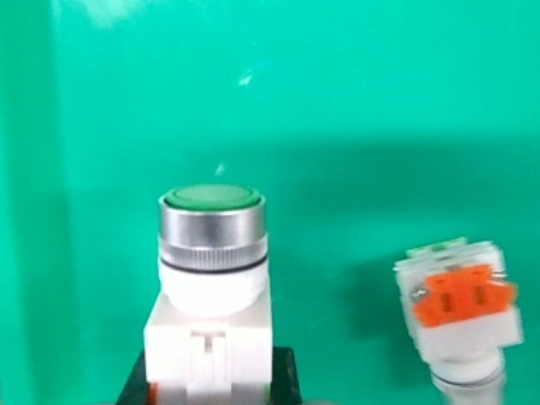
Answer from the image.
The width across the orange marking located at 464,293 works out to 1.8 centimeters.
Along its longest axis, the orange marking located at 464,293 measures 3.5 centimeters.
